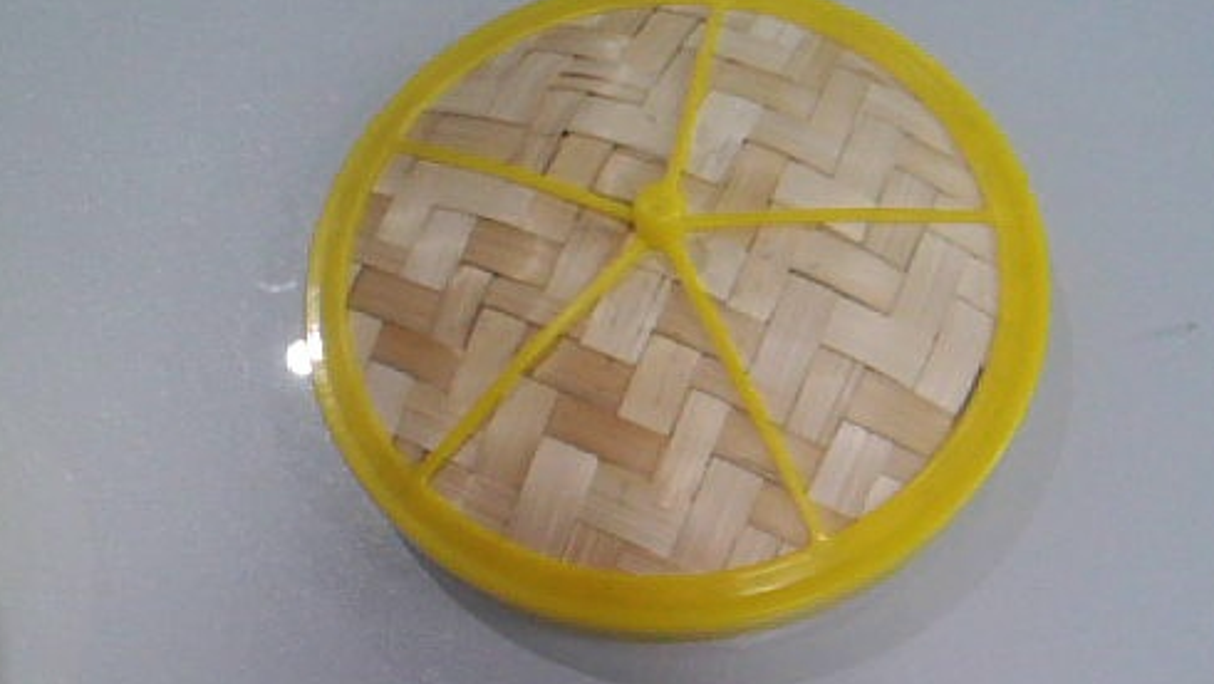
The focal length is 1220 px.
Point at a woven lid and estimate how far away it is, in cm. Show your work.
Pixel: (680, 273)
Edges: (310, 306), (1044, 306)
Apparent span = 1044 − 310 = 734 px
Actual span ≈ 22.0 cm
Distance from the camera = focal length × actual span ÷ apparent span = 1220 × 22.0 ÷ 734 = 36.6 cm
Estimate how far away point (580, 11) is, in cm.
41.0
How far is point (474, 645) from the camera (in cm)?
35.3
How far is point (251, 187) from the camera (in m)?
0.418
